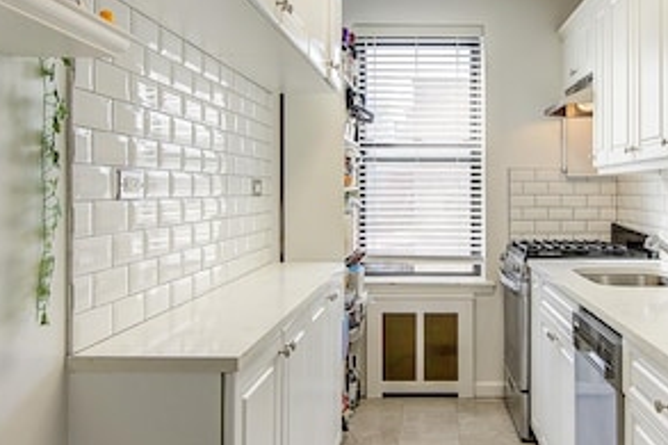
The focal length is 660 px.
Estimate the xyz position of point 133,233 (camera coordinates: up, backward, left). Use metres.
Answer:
(-0.03, -1.89, 0.53)

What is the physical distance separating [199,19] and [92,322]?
896 mm

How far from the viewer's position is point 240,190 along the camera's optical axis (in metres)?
2.91

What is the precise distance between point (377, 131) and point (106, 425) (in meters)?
3.11

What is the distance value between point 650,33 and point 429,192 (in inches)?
83.5

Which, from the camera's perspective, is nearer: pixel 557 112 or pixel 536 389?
pixel 536 389

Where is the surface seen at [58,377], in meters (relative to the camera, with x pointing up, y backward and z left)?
(-0.33, -1.53, 0.58)

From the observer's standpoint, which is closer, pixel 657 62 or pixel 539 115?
pixel 657 62

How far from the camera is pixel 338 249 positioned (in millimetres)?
3508

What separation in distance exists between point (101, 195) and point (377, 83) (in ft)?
9.54

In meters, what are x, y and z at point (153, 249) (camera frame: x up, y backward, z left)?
(-0.07, -2.03, 0.51)

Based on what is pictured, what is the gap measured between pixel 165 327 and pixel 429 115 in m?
2.88

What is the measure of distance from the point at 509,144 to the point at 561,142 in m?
0.34

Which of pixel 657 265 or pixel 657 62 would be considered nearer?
pixel 657 62

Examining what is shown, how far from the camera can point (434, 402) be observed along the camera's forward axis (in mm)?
4172

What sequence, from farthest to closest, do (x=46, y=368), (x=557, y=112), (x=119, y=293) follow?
(x=557, y=112) → (x=119, y=293) → (x=46, y=368)

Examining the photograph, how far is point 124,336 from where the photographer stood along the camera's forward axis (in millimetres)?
1769

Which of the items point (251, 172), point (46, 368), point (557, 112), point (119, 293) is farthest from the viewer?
point (557, 112)

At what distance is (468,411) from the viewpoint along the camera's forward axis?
13.1 feet

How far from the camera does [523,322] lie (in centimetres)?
349

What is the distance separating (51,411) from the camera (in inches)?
59.2

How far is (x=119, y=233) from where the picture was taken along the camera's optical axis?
1.81 m

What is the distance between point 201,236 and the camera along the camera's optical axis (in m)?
2.44
